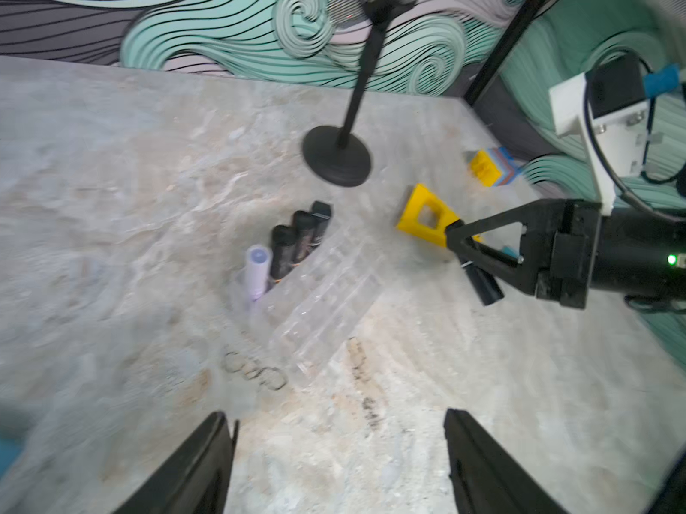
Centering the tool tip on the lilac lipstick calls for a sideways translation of 5.6 cm to the left.
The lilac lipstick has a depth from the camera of 19.9 cm.
